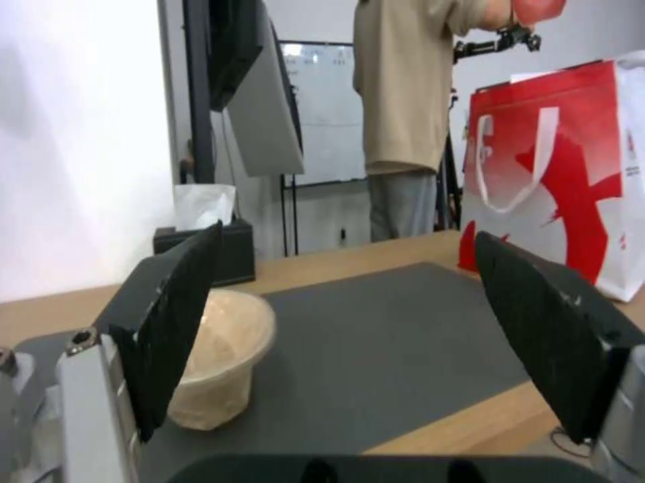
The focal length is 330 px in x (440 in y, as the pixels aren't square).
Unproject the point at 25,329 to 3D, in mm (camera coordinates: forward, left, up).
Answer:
(582, 540, -120)

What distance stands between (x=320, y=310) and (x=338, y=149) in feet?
8.603

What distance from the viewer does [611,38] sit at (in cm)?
427.9

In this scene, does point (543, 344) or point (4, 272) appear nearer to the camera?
point (543, 344)

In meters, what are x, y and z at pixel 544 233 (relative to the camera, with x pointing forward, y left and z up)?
(0.552, -0.374, 0.010)

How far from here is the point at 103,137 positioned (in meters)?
0.730

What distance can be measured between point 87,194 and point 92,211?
31 millimetres

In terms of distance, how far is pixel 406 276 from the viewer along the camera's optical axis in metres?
0.697

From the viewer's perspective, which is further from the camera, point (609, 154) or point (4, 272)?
point (4, 272)

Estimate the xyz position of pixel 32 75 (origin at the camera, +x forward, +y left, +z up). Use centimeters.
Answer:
(67.3, 60.8, 25.9)

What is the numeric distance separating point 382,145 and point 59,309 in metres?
1.081

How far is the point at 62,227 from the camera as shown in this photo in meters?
0.729

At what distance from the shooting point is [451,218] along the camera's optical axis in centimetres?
157.9

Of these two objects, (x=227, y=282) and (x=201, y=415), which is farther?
(x=227, y=282)

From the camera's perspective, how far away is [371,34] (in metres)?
1.322

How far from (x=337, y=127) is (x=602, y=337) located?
10.108ft

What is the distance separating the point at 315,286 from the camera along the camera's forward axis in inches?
26.30

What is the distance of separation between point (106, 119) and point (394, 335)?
0.712 metres

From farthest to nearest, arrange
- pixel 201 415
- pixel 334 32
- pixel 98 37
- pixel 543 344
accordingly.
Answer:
pixel 334 32
pixel 98 37
pixel 201 415
pixel 543 344

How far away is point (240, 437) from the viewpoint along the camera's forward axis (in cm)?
31.7

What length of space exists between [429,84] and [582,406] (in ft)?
4.345

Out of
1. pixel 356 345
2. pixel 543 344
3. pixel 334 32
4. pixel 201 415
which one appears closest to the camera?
pixel 543 344

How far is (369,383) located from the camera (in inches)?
15.02
